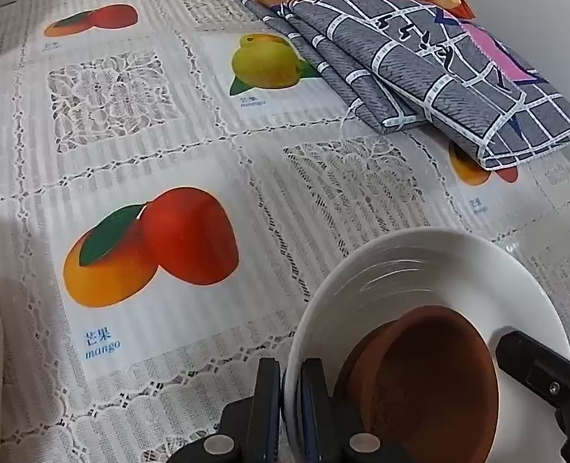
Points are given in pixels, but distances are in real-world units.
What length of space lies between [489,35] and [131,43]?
359mm

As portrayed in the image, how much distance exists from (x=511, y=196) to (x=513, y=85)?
13.1cm

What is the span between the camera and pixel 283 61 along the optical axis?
26.9cm

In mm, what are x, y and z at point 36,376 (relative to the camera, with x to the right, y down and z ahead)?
(-107, 59, 129)

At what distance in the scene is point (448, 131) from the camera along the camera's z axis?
8.51 inches

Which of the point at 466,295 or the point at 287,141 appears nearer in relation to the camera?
the point at 466,295

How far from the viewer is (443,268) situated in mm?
140

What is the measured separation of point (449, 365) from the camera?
12.1 centimetres

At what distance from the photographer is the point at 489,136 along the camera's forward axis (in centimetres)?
19.2

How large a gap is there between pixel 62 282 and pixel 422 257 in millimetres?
155

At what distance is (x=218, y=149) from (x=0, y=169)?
0.428 feet

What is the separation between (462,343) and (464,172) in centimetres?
16.9

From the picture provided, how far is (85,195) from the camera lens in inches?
7.01

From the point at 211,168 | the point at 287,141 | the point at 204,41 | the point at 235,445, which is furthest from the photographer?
the point at 204,41

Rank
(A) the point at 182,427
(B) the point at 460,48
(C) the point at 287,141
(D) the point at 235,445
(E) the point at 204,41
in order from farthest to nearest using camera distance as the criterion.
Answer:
(B) the point at 460,48
(E) the point at 204,41
(C) the point at 287,141
(A) the point at 182,427
(D) the point at 235,445

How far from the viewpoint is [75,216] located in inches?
6.72

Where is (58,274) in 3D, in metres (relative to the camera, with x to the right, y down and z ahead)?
(-0.105, 0.018, 0.153)

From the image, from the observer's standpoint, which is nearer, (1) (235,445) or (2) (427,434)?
(1) (235,445)

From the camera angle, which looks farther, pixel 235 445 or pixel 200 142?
pixel 200 142

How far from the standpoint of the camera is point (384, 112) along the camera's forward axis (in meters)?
0.234

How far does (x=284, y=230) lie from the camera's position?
0.194 m

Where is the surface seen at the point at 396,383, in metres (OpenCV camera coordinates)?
(0.038, 0.051, 0.119)

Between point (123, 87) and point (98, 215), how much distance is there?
0.335ft
